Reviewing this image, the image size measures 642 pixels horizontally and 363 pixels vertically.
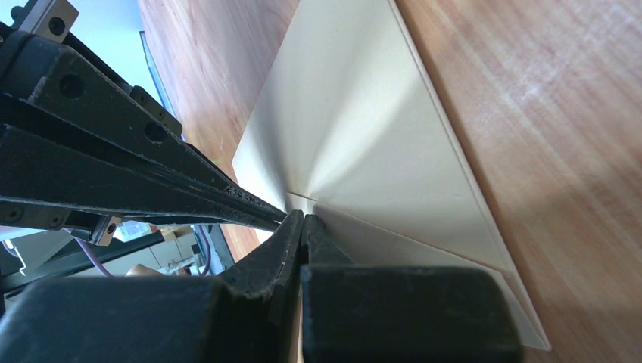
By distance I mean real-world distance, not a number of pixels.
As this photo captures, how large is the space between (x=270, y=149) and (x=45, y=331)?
0.497 ft

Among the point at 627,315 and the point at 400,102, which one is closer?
the point at 627,315

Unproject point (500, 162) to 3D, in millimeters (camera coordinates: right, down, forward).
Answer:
(36, -3, 64)

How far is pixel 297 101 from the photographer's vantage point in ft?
0.431

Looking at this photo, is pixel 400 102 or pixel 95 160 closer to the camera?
pixel 400 102

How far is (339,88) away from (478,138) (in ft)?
0.161

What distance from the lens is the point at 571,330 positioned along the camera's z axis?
0.062 metres

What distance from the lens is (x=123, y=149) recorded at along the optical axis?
121 mm

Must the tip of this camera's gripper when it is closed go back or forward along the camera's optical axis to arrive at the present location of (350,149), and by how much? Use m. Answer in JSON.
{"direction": "back", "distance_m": 0.042}

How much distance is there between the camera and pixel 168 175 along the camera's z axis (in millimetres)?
136

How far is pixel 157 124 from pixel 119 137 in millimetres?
15

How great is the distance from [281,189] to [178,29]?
0.220 meters

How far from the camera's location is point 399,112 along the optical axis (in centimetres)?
8.3

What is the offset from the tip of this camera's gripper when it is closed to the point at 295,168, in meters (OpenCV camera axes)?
(-0.004, -0.023, 0.004)

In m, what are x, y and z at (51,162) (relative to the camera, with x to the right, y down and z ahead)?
(-0.086, -0.006, 0.103)

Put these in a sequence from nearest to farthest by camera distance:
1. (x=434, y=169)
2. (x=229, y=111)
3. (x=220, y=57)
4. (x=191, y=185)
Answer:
1. (x=434, y=169)
2. (x=191, y=185)
3. (x=220, y=57)
4. (x=229, y=111)

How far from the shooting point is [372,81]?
88 millimetres

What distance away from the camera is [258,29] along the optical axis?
14.5 centimetres

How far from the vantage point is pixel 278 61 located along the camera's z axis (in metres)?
0.136

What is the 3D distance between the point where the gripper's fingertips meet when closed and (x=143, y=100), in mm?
96

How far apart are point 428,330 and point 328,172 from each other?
98mm

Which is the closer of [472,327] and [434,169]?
[472,327]

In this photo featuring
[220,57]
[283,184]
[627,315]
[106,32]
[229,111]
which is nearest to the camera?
[627,315]

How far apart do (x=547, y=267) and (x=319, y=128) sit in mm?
82

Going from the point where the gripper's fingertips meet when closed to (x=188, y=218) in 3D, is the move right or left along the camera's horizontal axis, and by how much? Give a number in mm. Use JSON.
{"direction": "left", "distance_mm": 64}

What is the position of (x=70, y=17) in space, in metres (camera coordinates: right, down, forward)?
(-0.089, -0.058, 0.116)

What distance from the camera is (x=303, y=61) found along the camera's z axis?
4.64 inches
